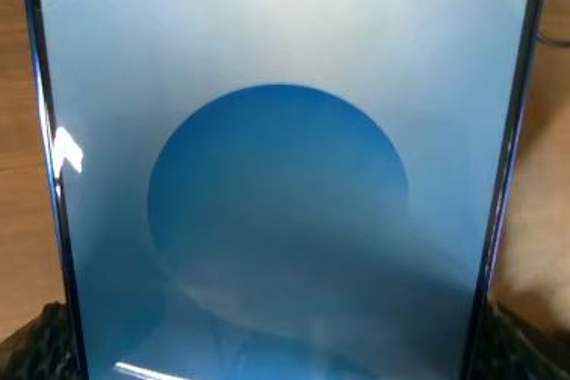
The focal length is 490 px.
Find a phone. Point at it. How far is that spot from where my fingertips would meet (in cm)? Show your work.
Where the fingertips would meet: pixel (275, 331), depth: about 9.5 cm
Phone: pixel (285, 29), depth: about 7.3 cm
Ahead = object depth - fingertip depth = 7.3 - 9.5 = -2.2 cm
Right of the fingertips: about 0.2 cm
Down from the fingertips: about -5.3 cm
Straight-line distance = sqrt(ahead^2 + right^2 + down^2) = sqrt((-2.2)^2 + 0.2^2 + (-5.3)^2) = 5.7 cm
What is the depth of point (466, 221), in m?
0.083
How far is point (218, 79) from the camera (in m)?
0.076
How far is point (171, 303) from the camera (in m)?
0.087
